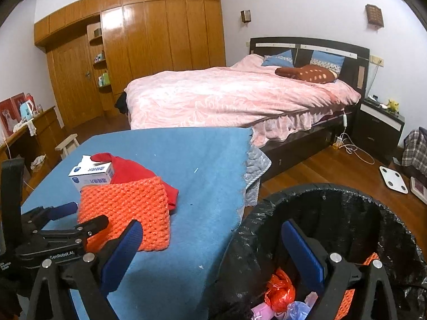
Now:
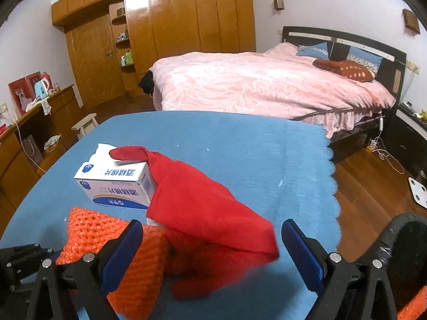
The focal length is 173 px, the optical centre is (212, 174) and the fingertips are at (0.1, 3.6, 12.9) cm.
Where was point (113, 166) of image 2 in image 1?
[92, 166]
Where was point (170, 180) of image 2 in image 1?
[122, 170]
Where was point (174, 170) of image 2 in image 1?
[125, 165]
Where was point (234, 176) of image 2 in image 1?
[169, 170]
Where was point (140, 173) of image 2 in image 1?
[107, 168]
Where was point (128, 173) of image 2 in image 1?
[101, 169]
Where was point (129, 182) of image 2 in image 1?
[101, 173]
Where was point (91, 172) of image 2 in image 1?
[79, 171]
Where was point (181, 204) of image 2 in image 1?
[126, 181]
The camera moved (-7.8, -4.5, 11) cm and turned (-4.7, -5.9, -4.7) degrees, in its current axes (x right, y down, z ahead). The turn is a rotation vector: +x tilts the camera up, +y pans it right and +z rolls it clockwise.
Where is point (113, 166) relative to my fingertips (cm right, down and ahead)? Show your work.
Match in image 1: (92, 166)
Lens distortion: too large to triangulate
Estimated depth ≈ 17.1 cm
Right of the camera ≈ -11.1 cm
Down from the camera ≈ -0.9 cm
Offset = (right, down, depth) − fingertips = (-11.1, -0.9, 17.1) − (0.1, 3.6, 12.9) = (-11.2, -4.5, 4.2) cm
Between the fingers? no
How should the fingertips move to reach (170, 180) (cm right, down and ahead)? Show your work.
Match in image 1: (122, 170)
Lens distortion: too large to triangulate
Estimated depth ≈ 14.7 cm
Right of the camera = (x − centre x) × depth / focal length = (170 − 212) × 14.7 / 173 = -3.6 cm
Down from the camera = (y − centre y) × depth / focal length = (180 − 174) × 14.7 / 173 = 0.5 cm
Offset = (right, down, depth) − fingertips = (-3.6, 0.5, 14.7) − (0.1, 3.6, 12.9) = (-3.7, -3.1, 1.8) cm
Between the fingers? no
